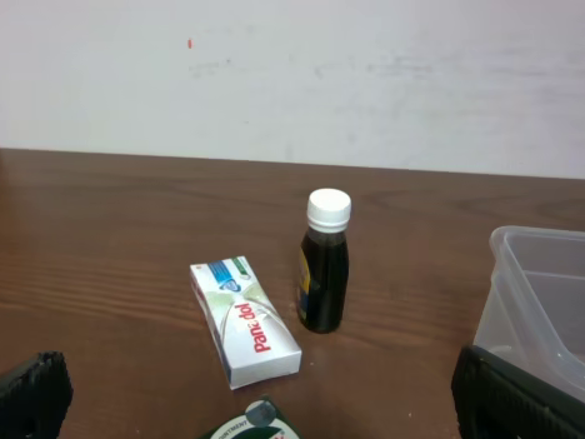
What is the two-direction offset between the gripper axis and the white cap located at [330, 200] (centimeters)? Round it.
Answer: Right: 5 cm / down: 3 cm.
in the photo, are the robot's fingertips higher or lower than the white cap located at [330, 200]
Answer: Lower.
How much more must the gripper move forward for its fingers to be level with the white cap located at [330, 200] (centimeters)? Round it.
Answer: 19 cm.
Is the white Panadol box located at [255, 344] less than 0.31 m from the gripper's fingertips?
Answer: Yes.
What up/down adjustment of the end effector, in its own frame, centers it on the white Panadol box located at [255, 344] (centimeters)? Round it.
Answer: Down: 12 cm.
